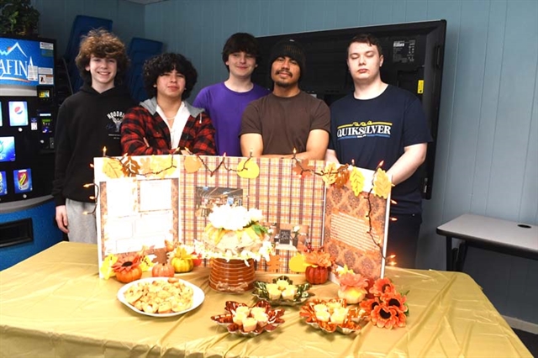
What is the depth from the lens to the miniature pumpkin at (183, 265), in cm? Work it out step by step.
Edges: (170, 264), (193, 266)
Actual size across the view ≈ 8.8 cm
Size in pixels = √((193 − 170)² + (266 − 264)²) = 23 px
Focal length ≈ 450 px
Depth = focal length × actual size / size in pixels = 450 × 8.8 / 23 = 172.2 cm
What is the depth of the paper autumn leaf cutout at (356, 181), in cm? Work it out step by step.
Edges: (357, 168), (355, 195)
Actual size across the view ≈ 9.2 cm
Size in pixels = √((357 − 355)² + (195 − 168)²) = 27 px
Depth = focal length × actual size / size in pixels = 450 × 9.2 / 27 = 153.3 cm
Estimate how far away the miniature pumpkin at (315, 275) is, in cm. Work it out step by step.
Edges: (304, 274), (329, 274)
Actual size across the view ≈ 8.8 cm
Size in pixels = 329 − 304 = 25 px
Depth = focal length × actual size / size in pixels = 450 × 8.8 / 25 = 158.4 cm
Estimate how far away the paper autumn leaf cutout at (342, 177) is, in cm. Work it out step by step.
Edges: (345, 164), (340, 188)
Actual size across the view ≈ 8.7 cm
Size in pixels = √((345 − 340)² + (188 − 164)²) = 25 px
Depth = focal length × actual size / size in pixels = 450 × 8.7 / 25 = 156.6 cm
